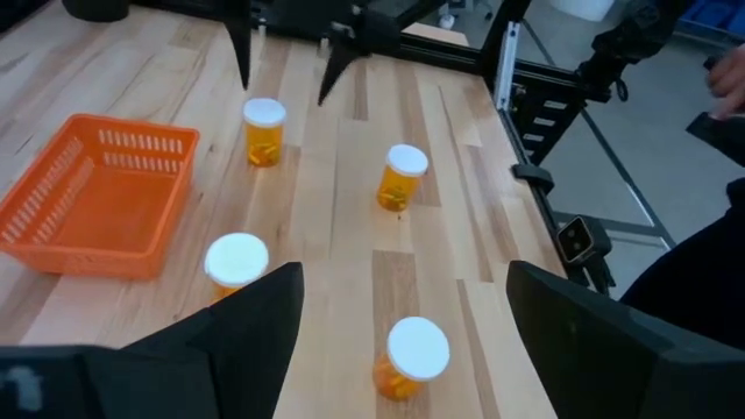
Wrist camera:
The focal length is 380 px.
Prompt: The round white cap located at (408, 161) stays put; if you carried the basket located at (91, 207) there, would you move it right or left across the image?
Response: right

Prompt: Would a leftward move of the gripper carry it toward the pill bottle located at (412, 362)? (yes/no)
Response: no

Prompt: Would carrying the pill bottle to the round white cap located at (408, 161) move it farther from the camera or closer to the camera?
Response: farther

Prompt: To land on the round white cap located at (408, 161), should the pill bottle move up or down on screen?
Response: up

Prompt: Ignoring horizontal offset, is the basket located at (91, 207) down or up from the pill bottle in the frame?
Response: up

